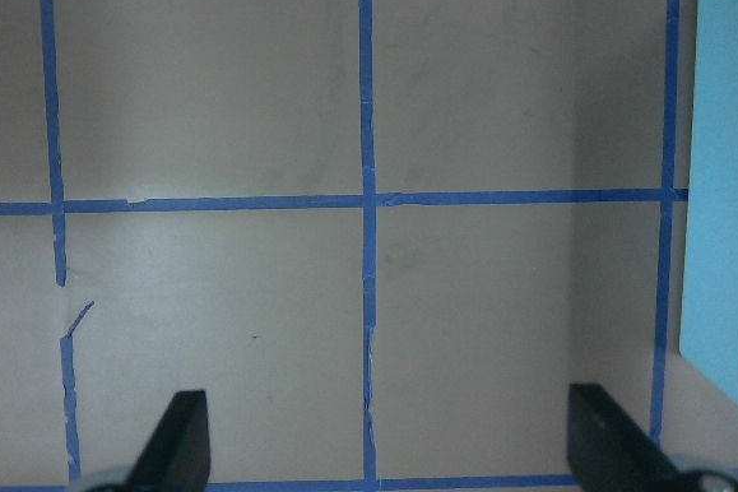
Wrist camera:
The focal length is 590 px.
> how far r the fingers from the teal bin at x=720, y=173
Approximately 37.6 centimeters.
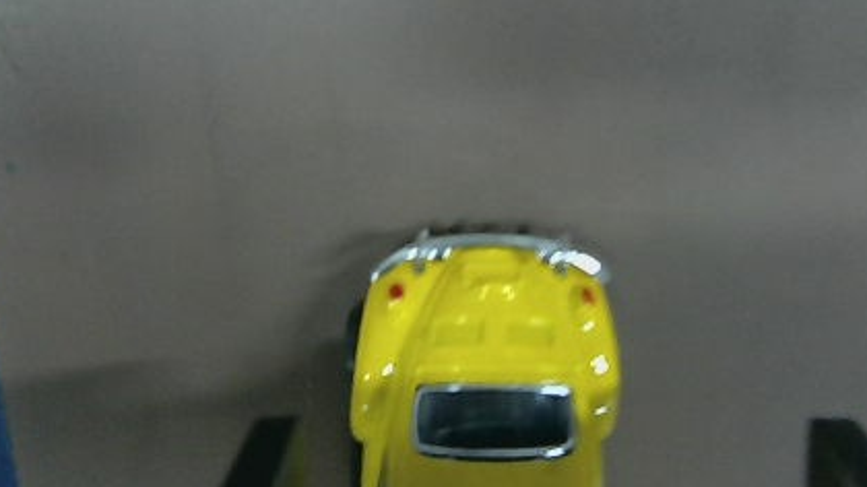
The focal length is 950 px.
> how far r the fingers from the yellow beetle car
Approximately 1.4 centimeters.
